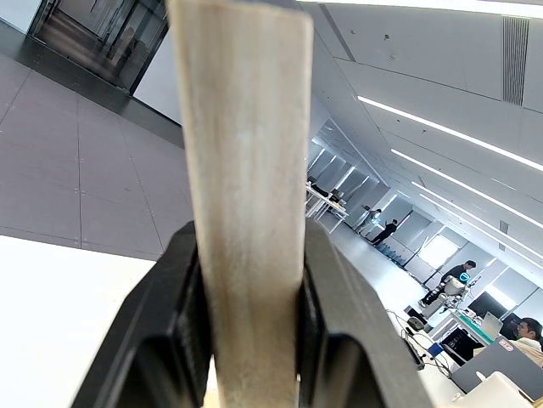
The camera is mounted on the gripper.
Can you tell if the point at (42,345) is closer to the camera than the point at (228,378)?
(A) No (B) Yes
A
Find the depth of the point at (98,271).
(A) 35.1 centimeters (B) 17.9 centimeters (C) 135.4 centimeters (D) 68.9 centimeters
A
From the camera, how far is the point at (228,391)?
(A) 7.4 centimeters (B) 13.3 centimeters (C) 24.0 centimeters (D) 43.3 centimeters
A
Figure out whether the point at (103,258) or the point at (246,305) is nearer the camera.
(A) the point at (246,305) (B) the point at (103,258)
A
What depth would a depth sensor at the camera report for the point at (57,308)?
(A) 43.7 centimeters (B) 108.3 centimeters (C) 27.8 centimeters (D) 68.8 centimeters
C
